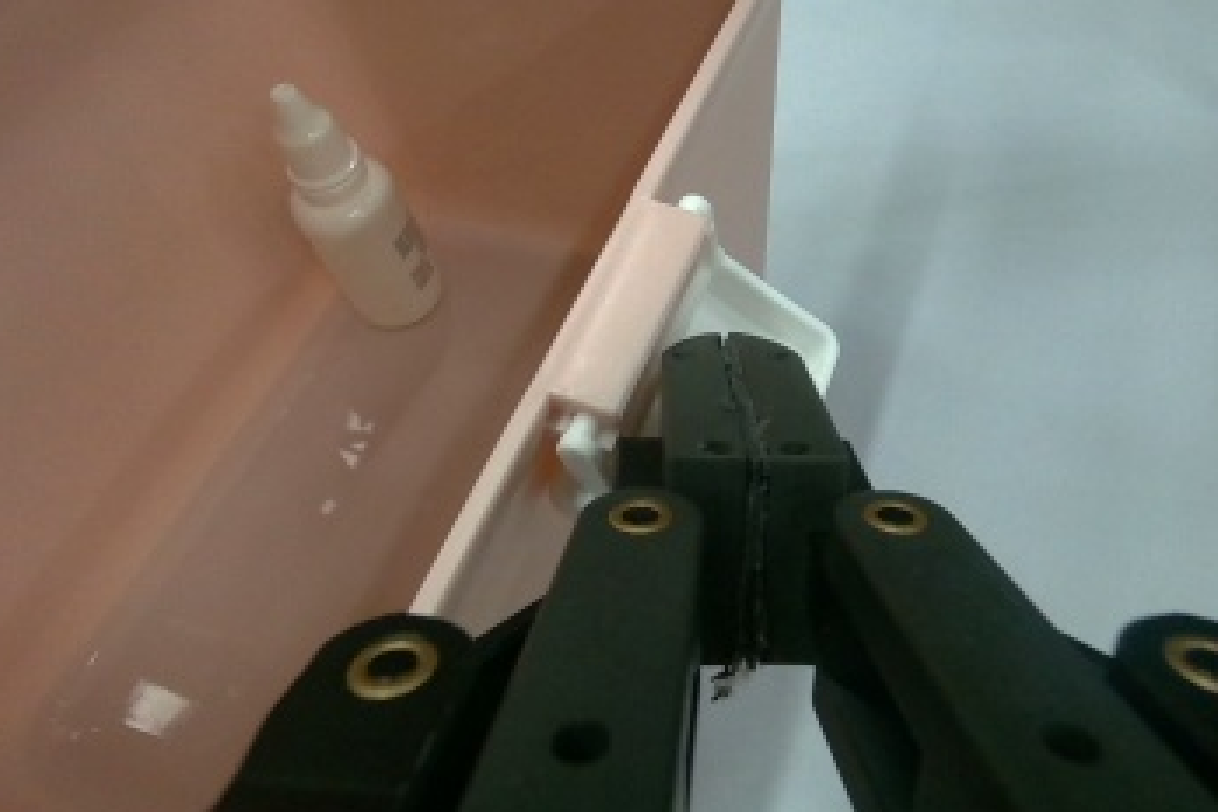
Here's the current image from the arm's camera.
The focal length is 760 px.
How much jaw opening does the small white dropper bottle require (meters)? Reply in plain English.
0.031 metres wide.
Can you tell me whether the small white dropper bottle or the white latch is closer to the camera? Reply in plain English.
That's the white latch.
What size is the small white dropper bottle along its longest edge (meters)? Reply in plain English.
0.080 metres end to end.
